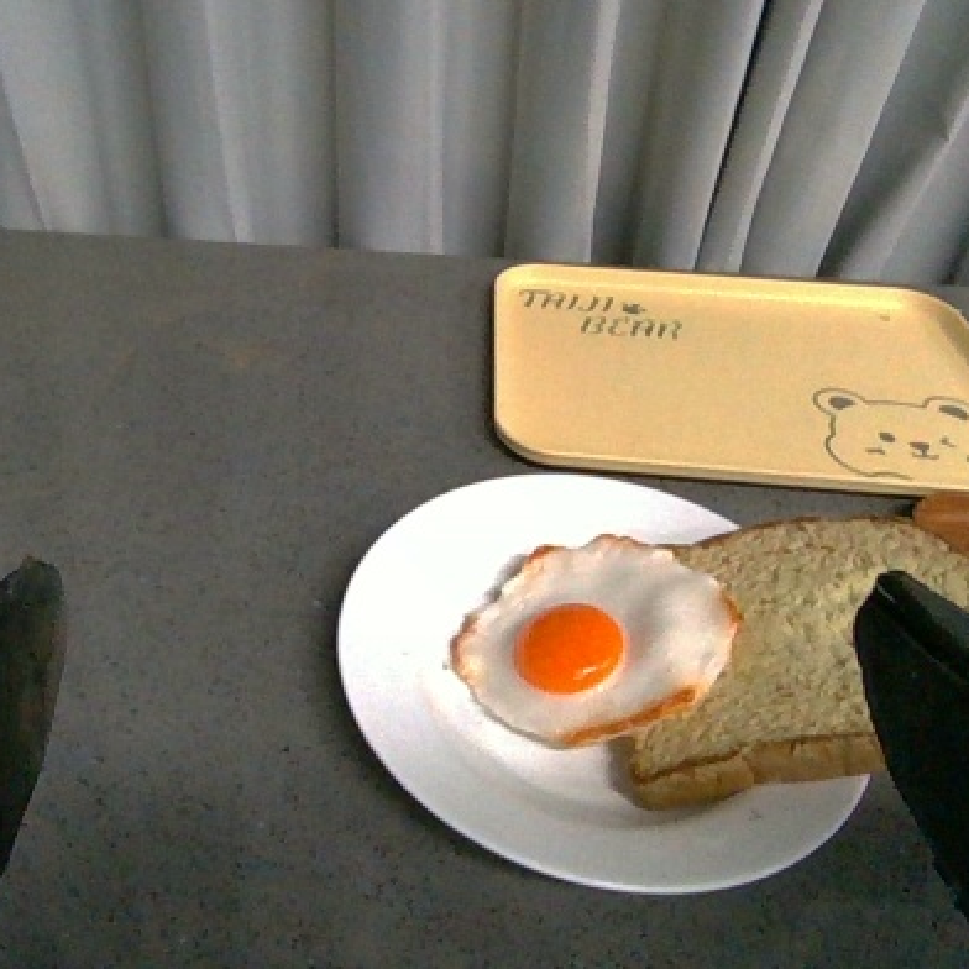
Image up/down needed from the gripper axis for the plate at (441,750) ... down
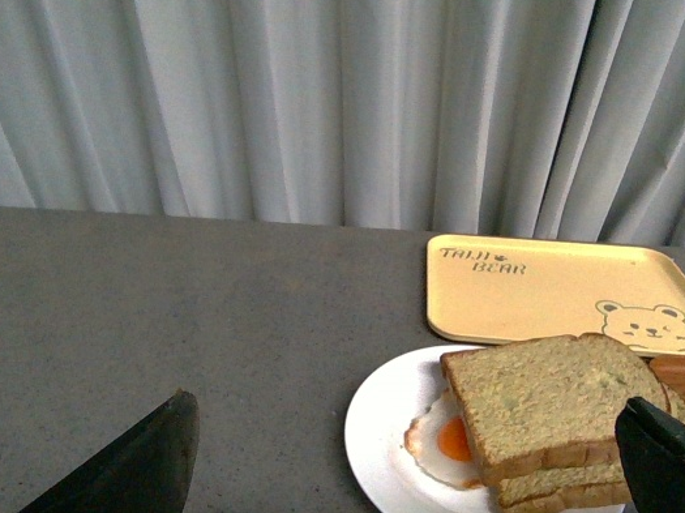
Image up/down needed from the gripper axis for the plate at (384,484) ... down
